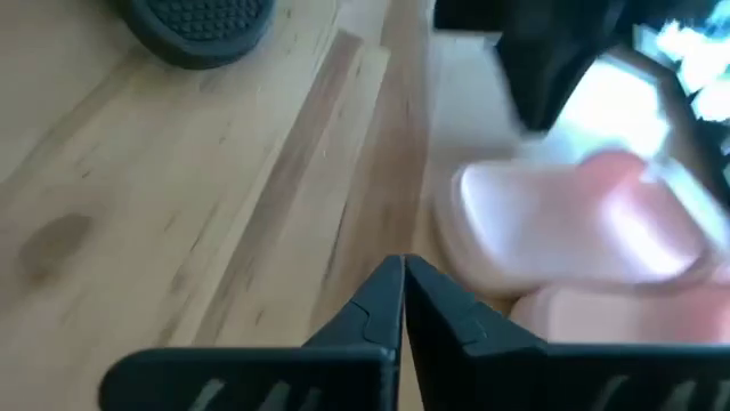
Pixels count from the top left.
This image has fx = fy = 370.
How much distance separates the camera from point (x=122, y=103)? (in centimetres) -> Point (x=122, y=103) sits about 19.0 centimetres away.
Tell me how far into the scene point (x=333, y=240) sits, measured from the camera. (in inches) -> Close to 7.7 inches.
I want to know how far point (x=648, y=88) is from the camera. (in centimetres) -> That's 45.5 centimetres.
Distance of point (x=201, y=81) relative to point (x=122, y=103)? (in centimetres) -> About 4.4 centimetres apart.
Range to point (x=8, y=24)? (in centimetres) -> Its depth is about 19.0 centimetres.
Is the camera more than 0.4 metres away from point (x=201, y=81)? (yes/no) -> no
